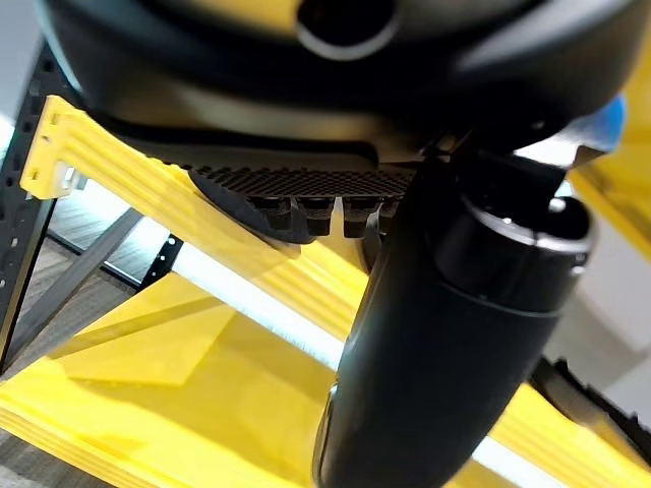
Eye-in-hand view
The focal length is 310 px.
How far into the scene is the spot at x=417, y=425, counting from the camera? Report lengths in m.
0.085 m
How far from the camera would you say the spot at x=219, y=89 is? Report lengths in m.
0.051 m
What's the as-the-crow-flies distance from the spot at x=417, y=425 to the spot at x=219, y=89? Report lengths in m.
0.092 m
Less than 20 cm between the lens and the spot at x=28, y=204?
no
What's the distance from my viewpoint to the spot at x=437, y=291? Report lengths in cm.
6.8 cm
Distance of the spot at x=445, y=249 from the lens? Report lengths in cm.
6.4 cm
